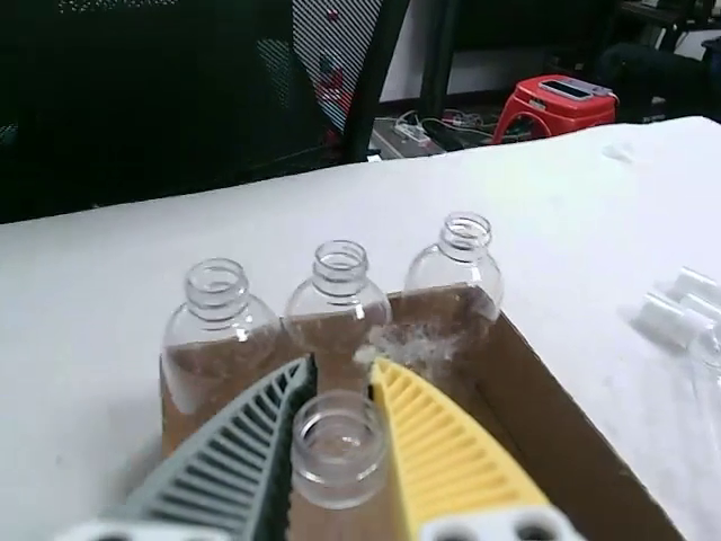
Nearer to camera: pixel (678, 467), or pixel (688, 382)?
pixel (678, 467)
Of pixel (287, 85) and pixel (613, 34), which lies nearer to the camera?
pixel (287, 85)
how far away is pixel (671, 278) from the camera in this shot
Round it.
~14 in
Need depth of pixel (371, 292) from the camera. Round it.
~7 in
